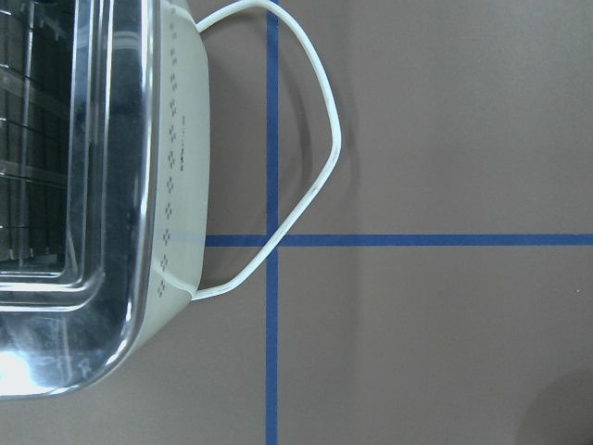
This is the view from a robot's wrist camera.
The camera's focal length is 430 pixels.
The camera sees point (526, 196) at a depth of 38.3cm.
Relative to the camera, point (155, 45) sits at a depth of 18.5cm.
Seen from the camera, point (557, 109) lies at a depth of 38.4cm.
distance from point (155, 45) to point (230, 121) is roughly 18.3cm
